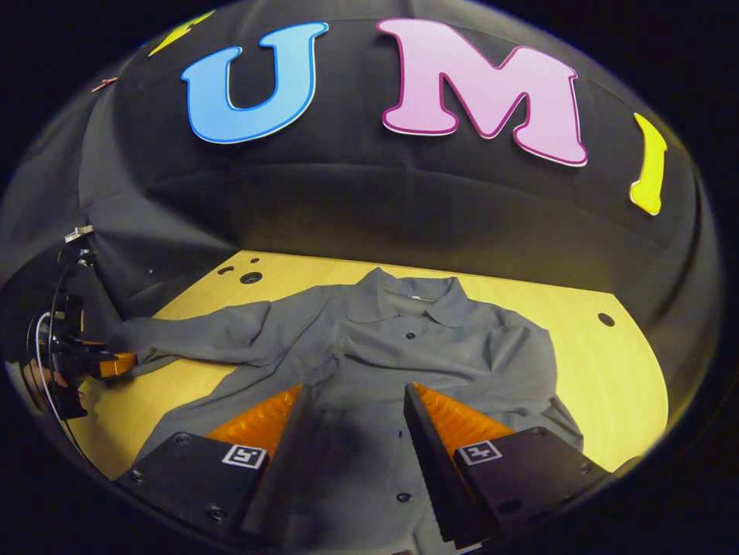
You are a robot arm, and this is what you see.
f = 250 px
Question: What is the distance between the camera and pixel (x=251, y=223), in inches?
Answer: Looks like 20.3 inches.

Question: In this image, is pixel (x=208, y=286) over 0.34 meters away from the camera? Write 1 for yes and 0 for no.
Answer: 1

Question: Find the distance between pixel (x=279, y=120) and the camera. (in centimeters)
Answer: About 33.0 centimeters from the camera.

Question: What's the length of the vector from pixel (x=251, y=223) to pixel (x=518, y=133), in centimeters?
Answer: Roughly 58.6 centimeters in a straight line.

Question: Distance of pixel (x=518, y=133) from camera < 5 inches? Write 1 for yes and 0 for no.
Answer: 0

